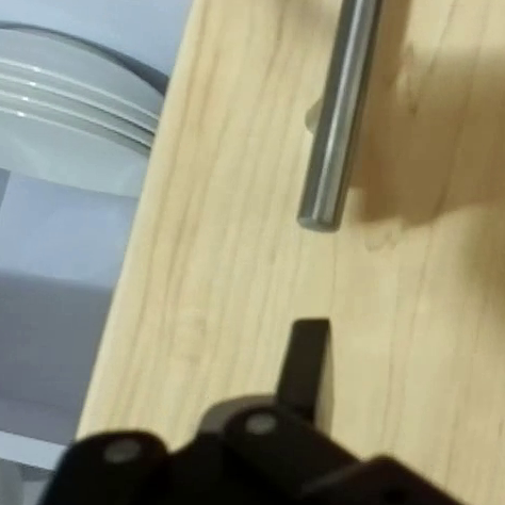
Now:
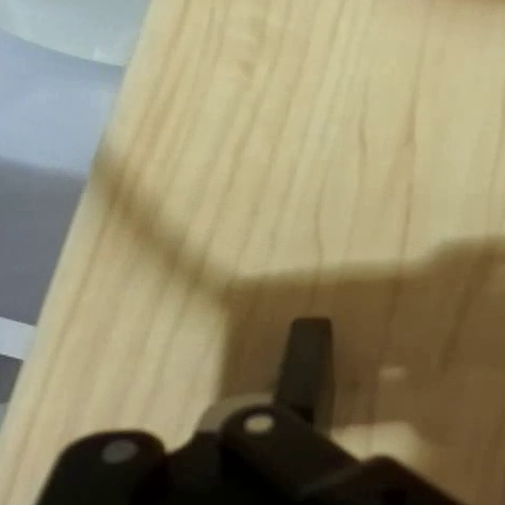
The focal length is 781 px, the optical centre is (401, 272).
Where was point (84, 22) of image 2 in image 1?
[91, 170]
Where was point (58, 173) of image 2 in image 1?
[81, 284]
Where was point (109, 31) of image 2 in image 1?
[112, 174]
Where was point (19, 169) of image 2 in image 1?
[45, 284]
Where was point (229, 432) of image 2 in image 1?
on the gripper
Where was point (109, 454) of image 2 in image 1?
on the gripper
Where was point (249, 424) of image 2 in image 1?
on the gripper
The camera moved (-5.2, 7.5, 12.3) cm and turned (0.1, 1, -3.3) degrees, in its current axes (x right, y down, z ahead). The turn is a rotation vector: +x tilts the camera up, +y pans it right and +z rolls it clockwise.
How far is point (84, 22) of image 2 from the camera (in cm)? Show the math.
Match in image 1: (91, 170)
Lens distortion: small
Without the rotation = (91, 170) rotated by (-0.1, -1, 3.3) degrees = (82, 152)
Shift in y = 152 − 22 = 130 px
Pixels from centre = 152 − 272 = -120 px
Depth = (focal length × move down − pixels from centre × move ahead) / shift = (781 × 7.5 − (-120) × 12.3) / 130 = (5857.5 − (-1476)) / 130 = 7333.5 / 130 = 56.4 cm
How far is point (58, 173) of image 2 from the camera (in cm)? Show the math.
Match in image 1: (81, 284)
Lens distortion: small
Without the rotation = (81, 284) rotated by (-0.1, -1, 3.3) degrees = (65, 266)
Shift in y = 266 − 173 = 93 px
Pixels from centre = 266 − 272 = -6 px
Depth = (focal length × move down − pixels from centre × move ahead) / shift = (781 × 7.5 − (-6) × 12.3) / 93 = (5857.5 − (-73.8)) / 93 = 5931.3 / 93 = 63.8 cm
